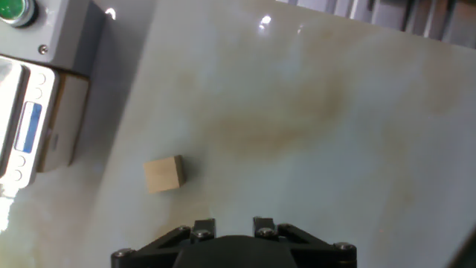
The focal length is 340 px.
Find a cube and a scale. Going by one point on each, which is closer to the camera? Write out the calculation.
Cube: pixel (163, 175), depth ~ 31.7 cm
Scale: pixel (33, 122), depth ~ 27.6 cm
Comparison: 27.6 < 31.7
Closer: scale
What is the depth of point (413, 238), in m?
0.336
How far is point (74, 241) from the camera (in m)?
0.335
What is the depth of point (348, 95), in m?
0.337
